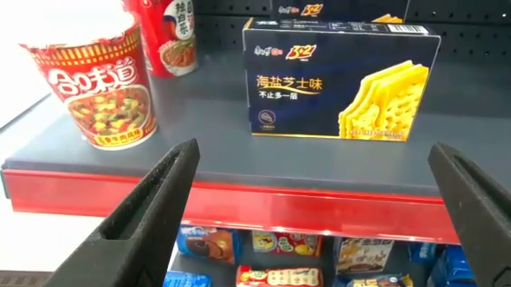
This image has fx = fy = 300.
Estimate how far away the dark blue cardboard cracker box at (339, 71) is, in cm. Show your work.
True size: about 10.0 cm
Endpoints: (337, 138), (342, 23)
Apparent size = sqrt((342 - 337)^2 + (138 - 23)^2) = 115 px
Distance = focal length * true size / apparent size = 300 * 10.0 / 115 = 26.1 cm
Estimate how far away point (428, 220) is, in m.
0.24
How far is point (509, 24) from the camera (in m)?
0.42
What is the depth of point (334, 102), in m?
0.26
